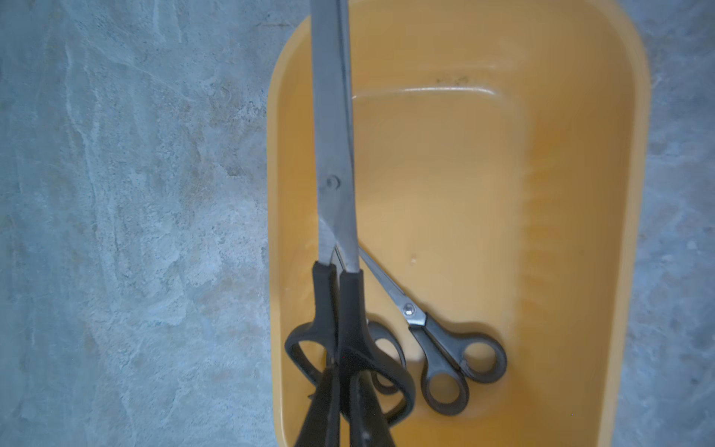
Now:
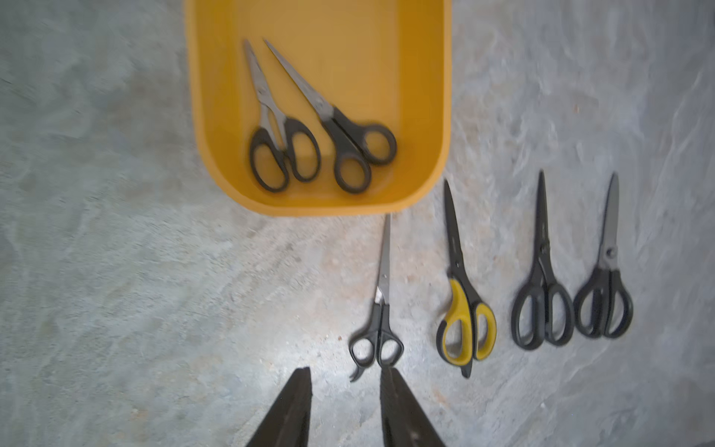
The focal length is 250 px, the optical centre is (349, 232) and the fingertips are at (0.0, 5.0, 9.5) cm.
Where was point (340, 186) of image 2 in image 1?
[428, 403]
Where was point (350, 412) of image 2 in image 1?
out of view
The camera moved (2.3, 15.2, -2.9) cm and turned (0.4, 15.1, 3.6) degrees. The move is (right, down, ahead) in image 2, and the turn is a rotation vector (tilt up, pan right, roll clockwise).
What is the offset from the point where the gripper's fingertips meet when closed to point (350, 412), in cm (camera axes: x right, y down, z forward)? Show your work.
In image 1: out of view, so can't triangulate
Estimated depth: about 24.2 cm
Right of the camera: about 0.1 cm
Down from the camera: about 16.3 cm
Offset = (right, down, depth) - fingertips = (0.1, 16.3, 24.2) - (0.0, 5.0, 9.5) = (0.1, 11.3, 14.7) cm
Between the fingers? no
